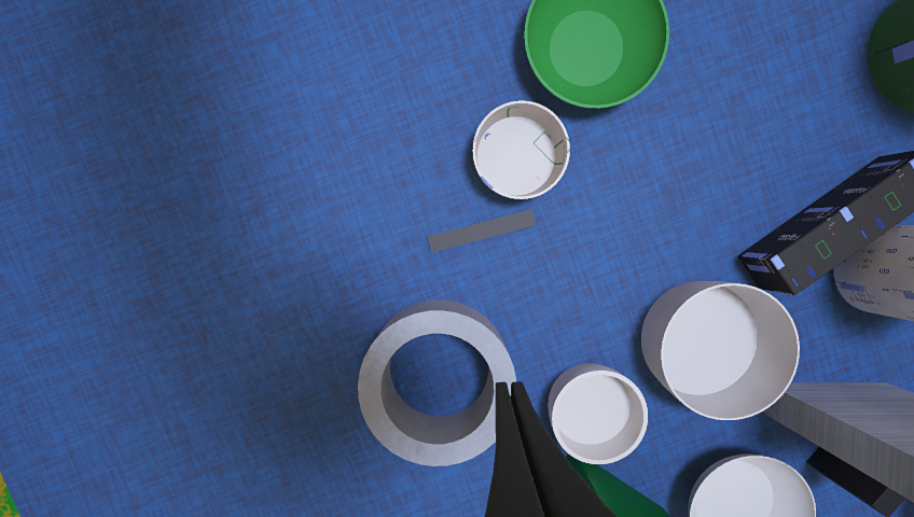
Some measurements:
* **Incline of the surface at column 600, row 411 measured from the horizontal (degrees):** 0°
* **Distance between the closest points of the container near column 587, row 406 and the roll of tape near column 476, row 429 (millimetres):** 31 mm
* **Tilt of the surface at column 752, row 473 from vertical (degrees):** 89°
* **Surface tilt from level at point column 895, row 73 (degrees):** 85°
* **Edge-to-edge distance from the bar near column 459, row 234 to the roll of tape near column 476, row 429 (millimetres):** 36 mm
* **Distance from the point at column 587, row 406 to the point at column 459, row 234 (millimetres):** 164 mm
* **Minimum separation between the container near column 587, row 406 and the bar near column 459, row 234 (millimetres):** 111 mm
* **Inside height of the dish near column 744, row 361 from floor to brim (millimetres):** 39 mm
